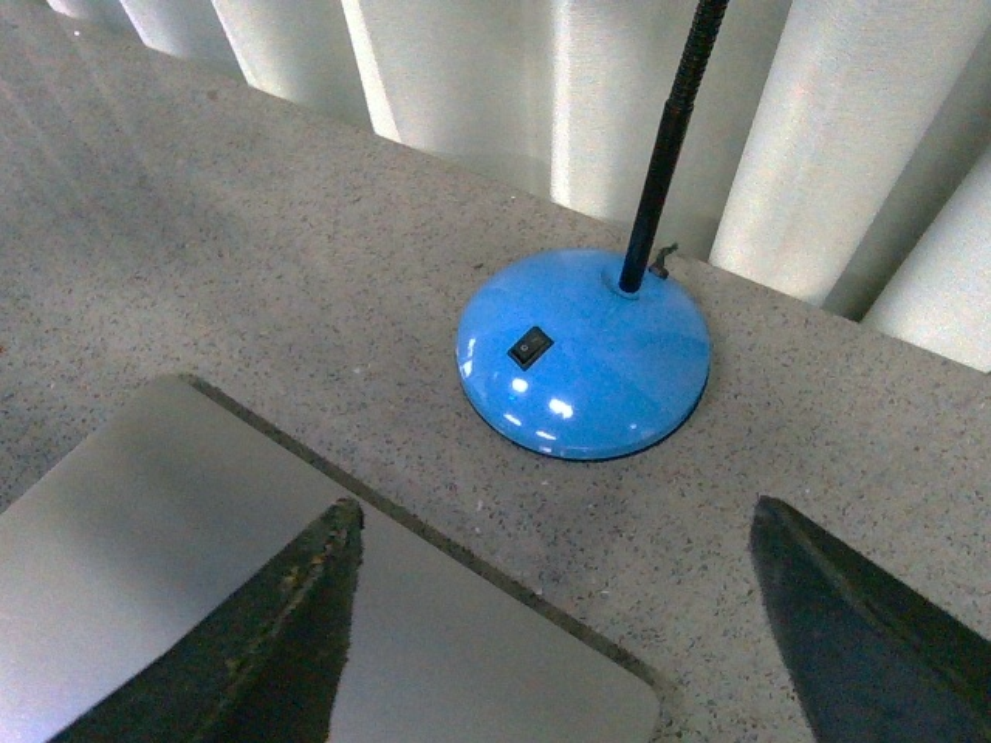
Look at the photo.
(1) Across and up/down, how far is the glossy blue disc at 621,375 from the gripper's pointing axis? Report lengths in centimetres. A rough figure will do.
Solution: right: 5 cm, down: 9 cm
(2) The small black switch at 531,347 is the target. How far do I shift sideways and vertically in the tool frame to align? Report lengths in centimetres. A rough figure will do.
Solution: right: 1 cm, down: 7 cm
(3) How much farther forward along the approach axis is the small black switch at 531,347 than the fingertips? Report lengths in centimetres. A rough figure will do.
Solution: around 20 cm
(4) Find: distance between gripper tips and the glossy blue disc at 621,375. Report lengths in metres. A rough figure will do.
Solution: around 0.22 m
